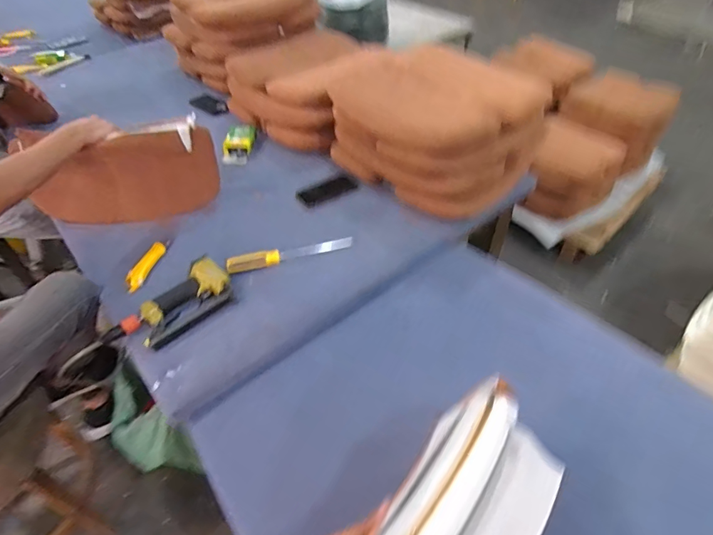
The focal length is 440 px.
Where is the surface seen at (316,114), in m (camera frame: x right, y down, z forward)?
(-0.115, -0.437, 1.251)

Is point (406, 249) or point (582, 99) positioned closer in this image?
point (406, 249)

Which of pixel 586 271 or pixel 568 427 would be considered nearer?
pixel 568 427

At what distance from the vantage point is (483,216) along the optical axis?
1162 mm

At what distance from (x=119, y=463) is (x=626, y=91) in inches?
105.66

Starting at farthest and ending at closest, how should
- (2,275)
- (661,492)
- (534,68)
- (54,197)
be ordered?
(534,68)
(2,275)
(54,197)
(661,492)

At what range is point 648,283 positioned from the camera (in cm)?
203.5

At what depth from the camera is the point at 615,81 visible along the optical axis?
2.200 meters

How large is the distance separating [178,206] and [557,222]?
1.635 metres

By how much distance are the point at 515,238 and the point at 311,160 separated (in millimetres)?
1190

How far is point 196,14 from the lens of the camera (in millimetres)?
1398

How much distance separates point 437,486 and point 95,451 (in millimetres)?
1357

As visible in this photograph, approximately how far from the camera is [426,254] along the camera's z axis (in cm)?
100.1

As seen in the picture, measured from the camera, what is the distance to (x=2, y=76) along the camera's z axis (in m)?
1.273

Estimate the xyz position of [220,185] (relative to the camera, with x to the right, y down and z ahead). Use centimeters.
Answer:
(-35.1, -21.3, 113.5)

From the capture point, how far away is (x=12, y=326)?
84.5cm

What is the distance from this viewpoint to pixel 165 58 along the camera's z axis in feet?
5.347

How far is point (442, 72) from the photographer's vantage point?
112.4 centimetres

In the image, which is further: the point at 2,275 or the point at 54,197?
the point at 2,275

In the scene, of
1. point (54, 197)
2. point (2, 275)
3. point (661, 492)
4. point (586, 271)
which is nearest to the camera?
point (661, 492)

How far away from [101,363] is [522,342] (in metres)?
1.122

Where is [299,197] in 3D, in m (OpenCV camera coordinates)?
(-0.146, -0.180, 1.132)

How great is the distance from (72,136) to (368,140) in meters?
0.633
